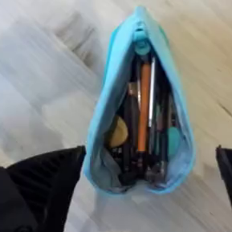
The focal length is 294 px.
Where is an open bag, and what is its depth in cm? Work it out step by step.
Location: (98, 136)
Edges: (100, 96), (186, 109)
Size in pixels = sqrt((186 - 100)^2 + (109 - 96)^2) = 87 px
Physical size ≈ 8.9 cm
Distance = focal length * physical size / size in pixels = 294 * 8.9 / 87 = 30.1 cm
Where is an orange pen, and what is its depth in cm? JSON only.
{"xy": [145, 107], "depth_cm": 35.7}
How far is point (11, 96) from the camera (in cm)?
40.2
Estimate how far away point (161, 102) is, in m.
0.363
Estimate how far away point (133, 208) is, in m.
0.379
